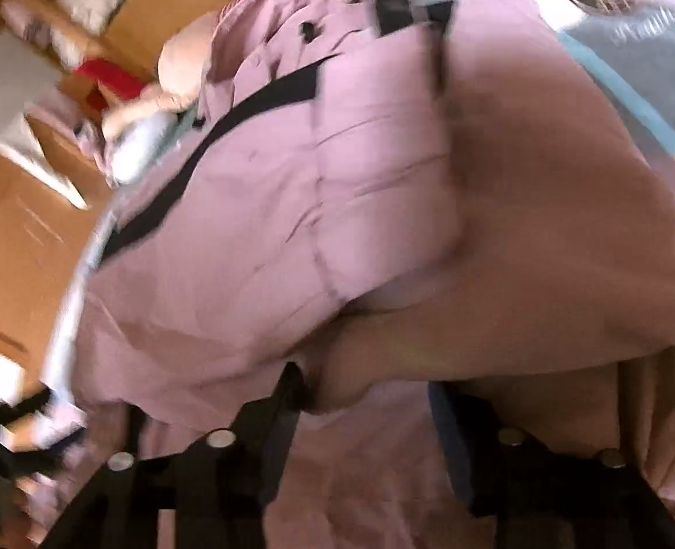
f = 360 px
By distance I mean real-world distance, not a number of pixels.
Q1. Measure point (315, 319) to point (466, 359), straight line. Answer in a sentence.
A1. Taking depth into account, point (315, 319) and point (466, 359) are 49 millimetres apart.

Q2. Of point (315, 319) and point (653, 289), which lies nearer to the camera? Answer in a sentence.
A2. Comparing how far point (315, 319) and point (653, 289) are from the camera, the nearer is point (653, 289).

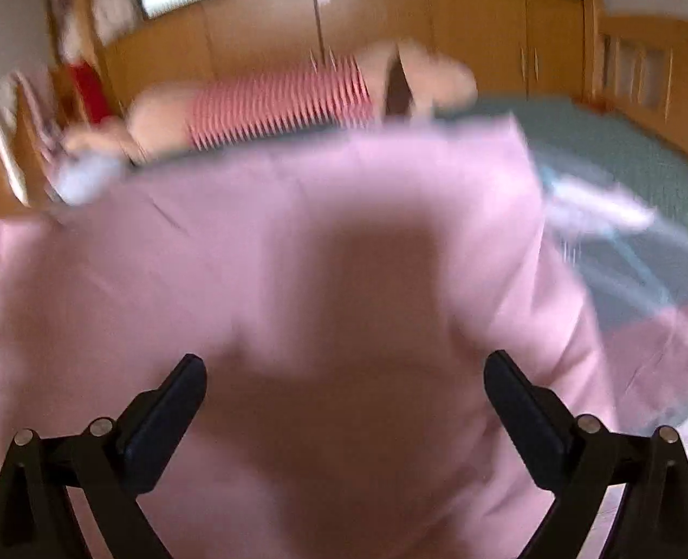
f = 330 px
Q3. Measure point (622, 173) to point (520, 160), straight line. Answer in a sentence.
A3. Taking depth into account, point (622, 173) and point (520, 160) are 582 millimetres apart.

Q4. Of point (202, 463) and point (622, 173), which lies nearer to the camera? Answer in a sentence.
A4. Comparing how far point (202, 463) and point (622, 173) are from the camera, the nearer is point (202, 463).

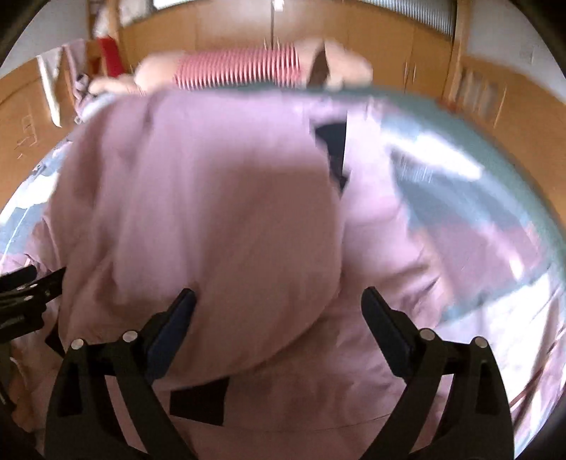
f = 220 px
Q5. Measure point (391, 145) to point (247, 61), straight line. Answer in a sentence.
A5. Taking depth into account, point (391, 145) and point (247, 61) are 705 millimetres apart.

Q6. Of point (391, 145) and point (247, 61), which lies nearer to the camera? Answer in a sentence.
A6. Comparing how far point (391, 145) and point (247, 61) are from the camera, the nearer is point (391, 145).

